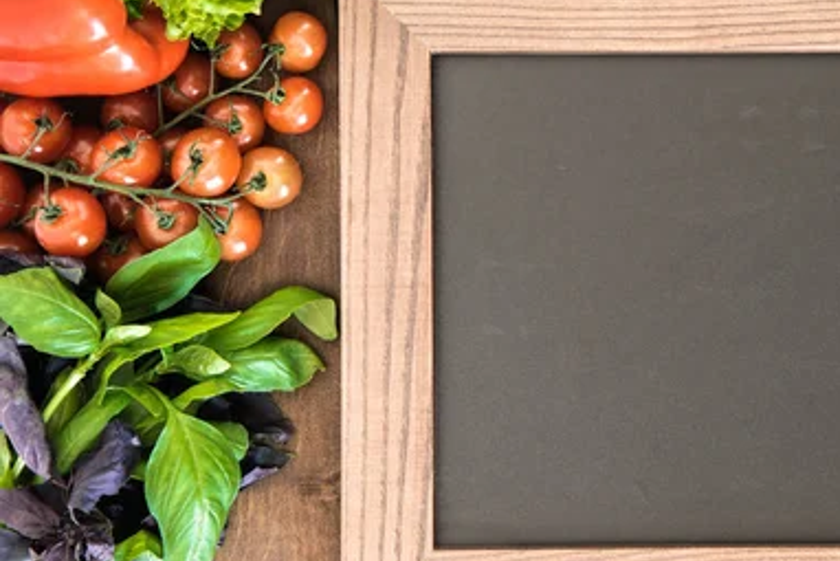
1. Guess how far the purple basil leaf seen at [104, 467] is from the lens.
Roughly 74 cm from the viewpoint.
